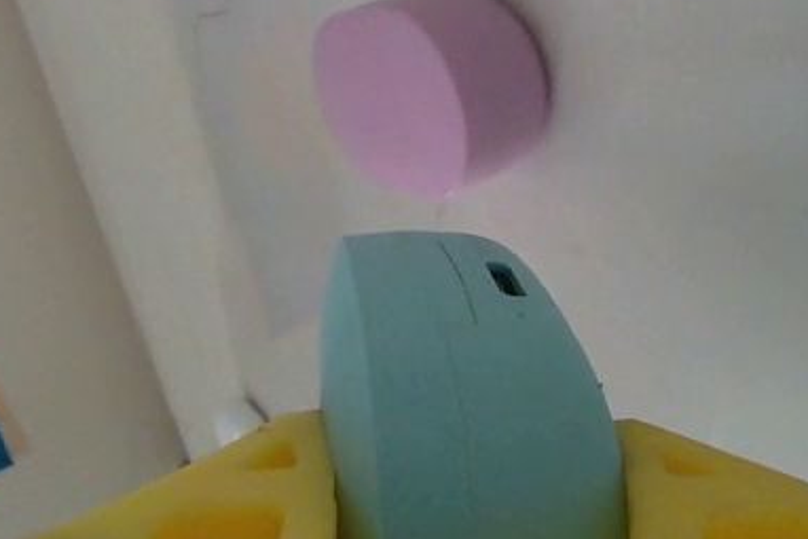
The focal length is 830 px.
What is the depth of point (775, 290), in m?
0.135
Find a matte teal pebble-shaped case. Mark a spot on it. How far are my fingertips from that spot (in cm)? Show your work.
Where the fingertips would meet: at (485, 467), depth ≈ 9.4 cm
Matte teal pebble-shaped case: at (466, 413), depth ≈ 7.4 cm
Ahead = object depth - fingertip depth = 7.4 - 9.4 = -2.0 cm
Right of the fingertips ≈ -0.2 cm
Down from the fingertips ≈ -1.2 cm
Straight-line distance = √(ahead² + right² + down²) = √((-2.0)² + (-0.2)² + (-1.2)²) = 2.3 cm
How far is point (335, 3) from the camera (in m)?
0.223
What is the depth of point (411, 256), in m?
0.090
